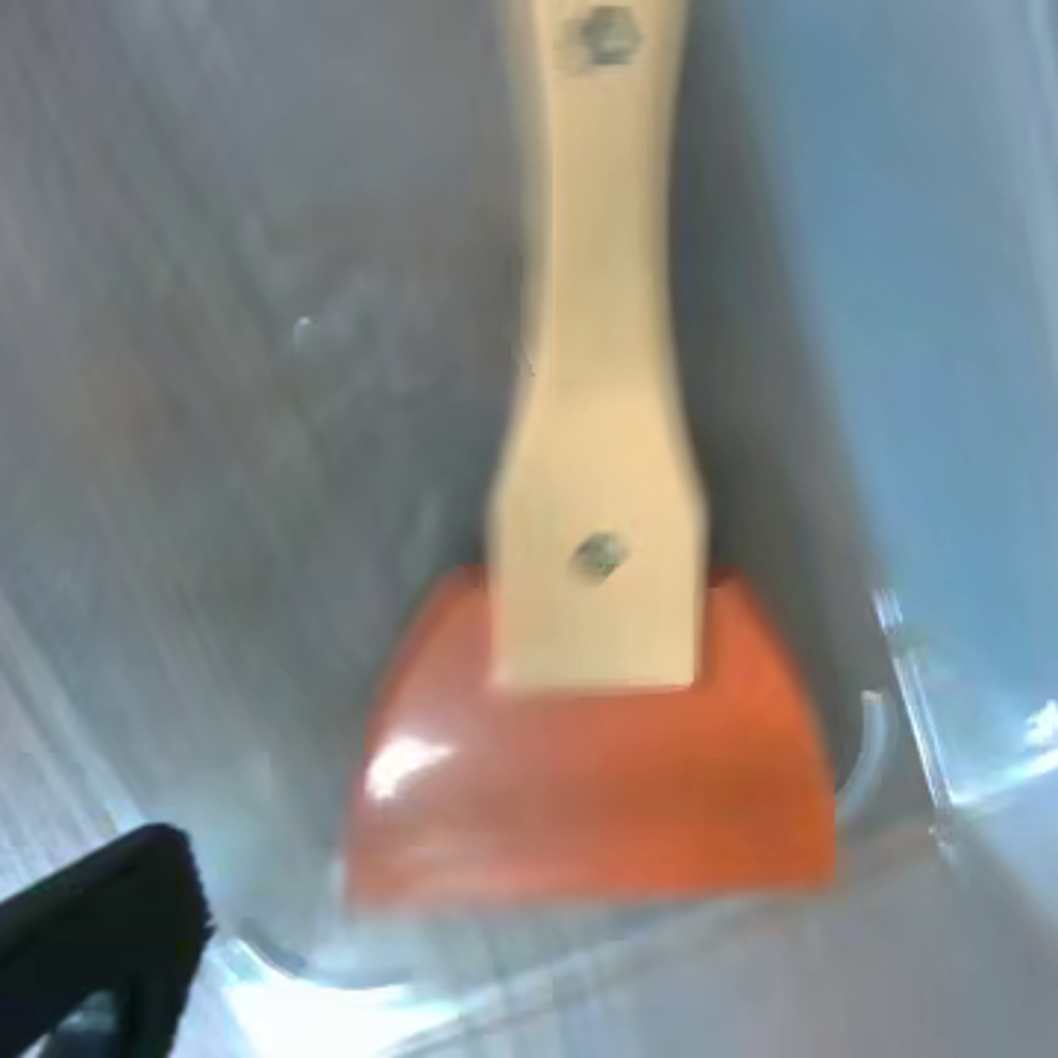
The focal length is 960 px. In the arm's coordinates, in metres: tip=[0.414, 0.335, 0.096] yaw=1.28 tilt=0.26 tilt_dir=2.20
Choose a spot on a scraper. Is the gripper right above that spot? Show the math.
Scraper: at (598, 589)
Going straight down, the gripper lands at: (568, 617)
Gap right in the image ≈ 0.005 m
Gap up in the image ≈ 0.005 m
Image right, in the arm's axes = (cos(yaw), sin(yaw)) = (cos(1.28), sin(1.28)) = (0.287, 0.958)
Image up, in the arm's axes = (-sin(yaw), cos(yaw)) = (-0.958, 0.287)
Move = gap right × image right + gap up × image up = 0.005 × (0.287, 0.958) + 0.005 × (-0.958, 0.287) = (-0.003, 0.006) m
Goal = tip + move = (0.414, 0.335) + (-0.003, 0.006) = (0.411, 0.341) m
Length of the move = √((-0.003)² + 0.006²) = 0.007 m
Lined up (within 0.02 m)? 0.007 < 0.02, so yes
